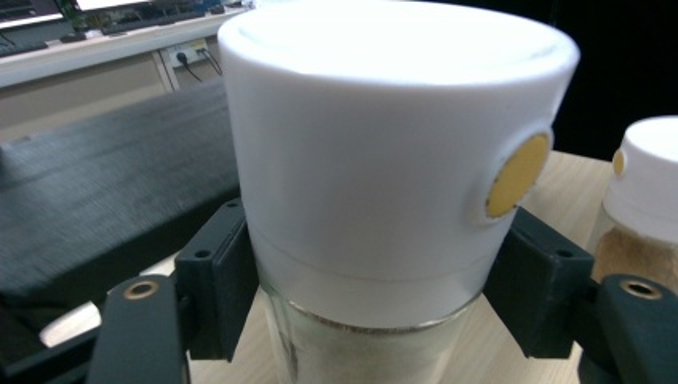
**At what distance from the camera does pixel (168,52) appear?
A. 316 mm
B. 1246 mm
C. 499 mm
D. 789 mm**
B

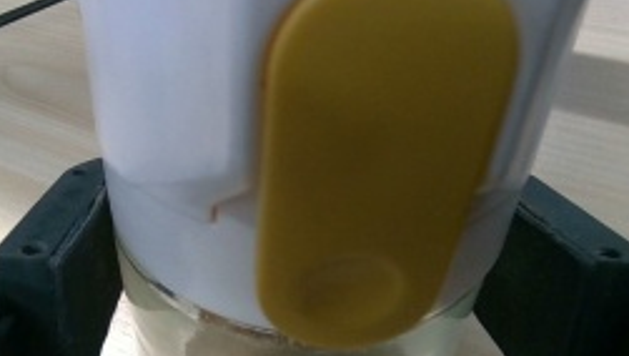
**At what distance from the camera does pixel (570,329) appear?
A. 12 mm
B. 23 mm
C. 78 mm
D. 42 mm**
C

